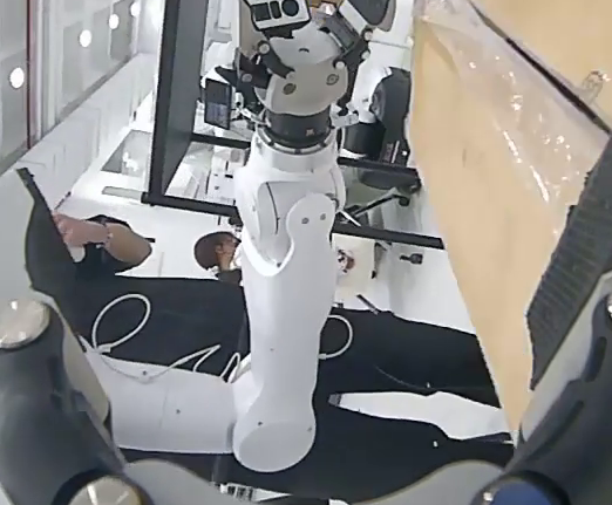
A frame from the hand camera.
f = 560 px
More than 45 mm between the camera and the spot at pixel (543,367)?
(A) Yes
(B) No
(A) Yes
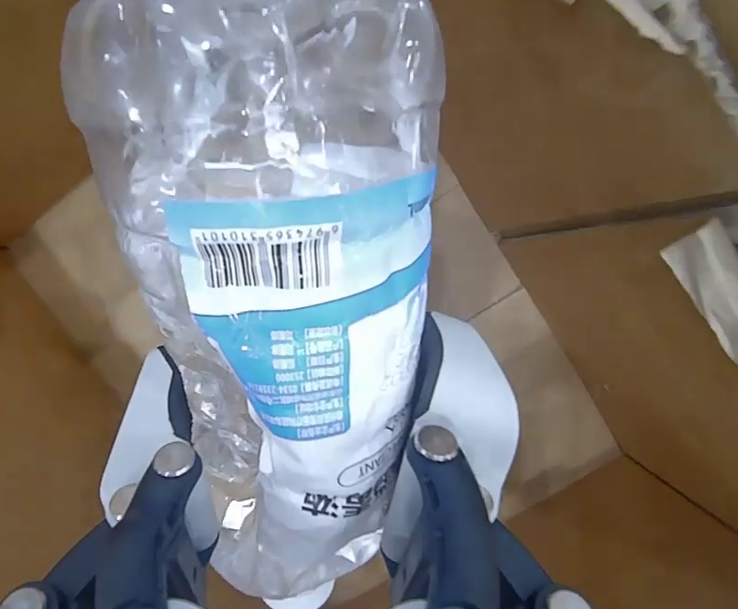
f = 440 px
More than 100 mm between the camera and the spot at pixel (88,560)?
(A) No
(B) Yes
(A) No
